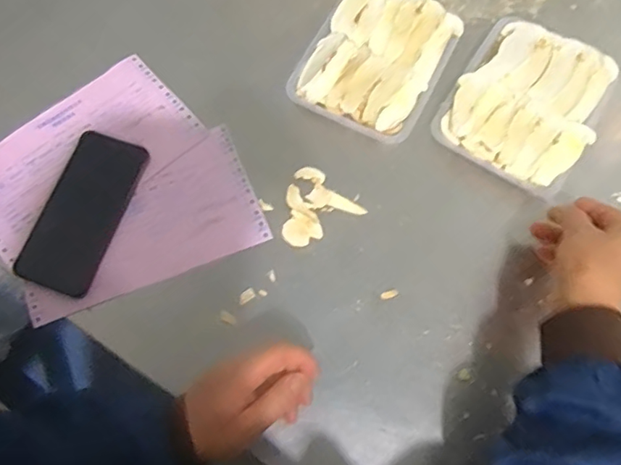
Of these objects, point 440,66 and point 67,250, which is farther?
point 440,66

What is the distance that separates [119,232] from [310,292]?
7.58 inches

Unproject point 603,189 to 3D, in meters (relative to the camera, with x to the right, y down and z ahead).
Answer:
(0.291, -0.043, 0.565)

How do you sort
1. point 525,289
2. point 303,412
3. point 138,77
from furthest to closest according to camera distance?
point 138,77 > point 525,289 > point 303,412

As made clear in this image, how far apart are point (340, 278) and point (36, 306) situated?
0.285 metres

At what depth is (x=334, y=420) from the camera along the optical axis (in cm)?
46.5

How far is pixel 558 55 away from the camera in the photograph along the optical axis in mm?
574

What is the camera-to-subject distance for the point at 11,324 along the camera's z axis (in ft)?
3.452

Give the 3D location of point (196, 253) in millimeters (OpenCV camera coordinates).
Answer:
(-110, 20, 508)

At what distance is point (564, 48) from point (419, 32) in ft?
0.480

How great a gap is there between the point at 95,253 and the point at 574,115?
48.6cm

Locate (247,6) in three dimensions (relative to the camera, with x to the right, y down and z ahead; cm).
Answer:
(-7.3, -25.9, 61.3)

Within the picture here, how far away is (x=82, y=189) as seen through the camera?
1.680 feet

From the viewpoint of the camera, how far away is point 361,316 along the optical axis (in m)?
0.499

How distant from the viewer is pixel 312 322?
0.493 m

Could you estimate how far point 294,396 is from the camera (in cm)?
42.3

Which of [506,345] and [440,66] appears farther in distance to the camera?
[440,66]

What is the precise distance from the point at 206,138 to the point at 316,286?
192mm

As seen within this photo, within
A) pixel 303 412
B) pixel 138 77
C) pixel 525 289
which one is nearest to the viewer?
pixel 303 412

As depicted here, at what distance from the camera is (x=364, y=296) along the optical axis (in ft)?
1.656

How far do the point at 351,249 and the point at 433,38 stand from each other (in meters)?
0.247

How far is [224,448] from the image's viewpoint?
0.410 m

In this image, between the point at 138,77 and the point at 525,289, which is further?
the point at 138,77
